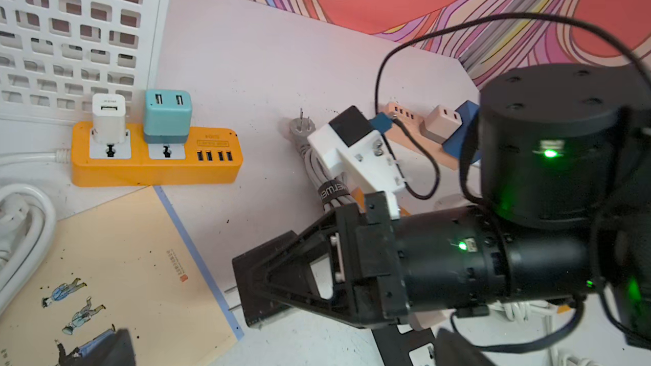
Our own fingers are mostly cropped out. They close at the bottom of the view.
the white charger seen at (108, 117) L-R distance from jaws:
Left 0.147 m.
distance from fingertips to the orange power strip:
0.263 m.
the cream book depth (from camera):
0.300 m.
claw tip to the teal charger seen at (166, 114) distance:
0.254 m.
lateral move to align with the cream book:
Left 0.133 m.
fingers to the white charger seen at (108, 117) forward along the tool axis:
0.216 m.
